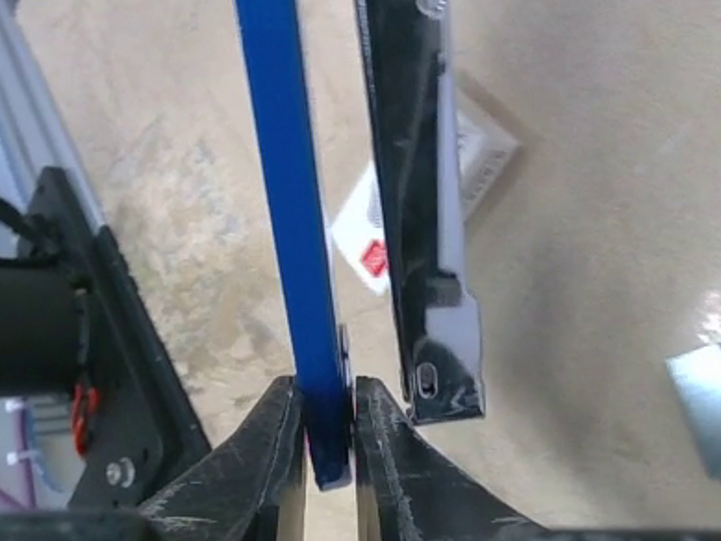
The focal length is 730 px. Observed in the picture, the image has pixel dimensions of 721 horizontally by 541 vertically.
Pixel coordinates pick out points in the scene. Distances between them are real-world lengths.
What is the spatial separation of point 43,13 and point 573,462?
16.50 inches

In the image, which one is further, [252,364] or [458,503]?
[252,364]

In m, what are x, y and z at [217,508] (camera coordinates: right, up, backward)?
(-0.016, -0.026, -0.079)

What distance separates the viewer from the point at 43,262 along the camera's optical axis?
373 mm

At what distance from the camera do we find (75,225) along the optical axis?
371mm

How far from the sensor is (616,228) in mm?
170

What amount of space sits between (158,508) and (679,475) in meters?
0.121

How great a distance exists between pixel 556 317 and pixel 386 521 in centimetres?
11.4

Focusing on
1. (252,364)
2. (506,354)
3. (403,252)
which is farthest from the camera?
(252,364)

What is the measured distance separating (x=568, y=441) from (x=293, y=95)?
0.380ft

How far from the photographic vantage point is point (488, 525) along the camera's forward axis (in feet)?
0.243

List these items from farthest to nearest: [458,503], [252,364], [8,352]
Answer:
[8,352] → [252,364] → [458,503]

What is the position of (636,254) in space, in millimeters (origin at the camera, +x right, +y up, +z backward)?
(62, 3, -166)

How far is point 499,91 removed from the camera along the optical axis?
0.640 ft

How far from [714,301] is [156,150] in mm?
254

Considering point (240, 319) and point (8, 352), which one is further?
point (8, 352)

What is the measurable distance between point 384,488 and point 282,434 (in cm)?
2.4

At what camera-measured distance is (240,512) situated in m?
0.078

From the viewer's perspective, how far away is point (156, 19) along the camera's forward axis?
33.8 centimetres

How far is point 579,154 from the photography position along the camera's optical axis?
0.177 m

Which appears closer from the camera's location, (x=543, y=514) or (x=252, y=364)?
(x=543, y=514)

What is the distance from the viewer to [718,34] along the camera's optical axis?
155mm

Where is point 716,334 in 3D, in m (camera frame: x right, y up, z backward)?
(0.074, -0.013, -0.152)
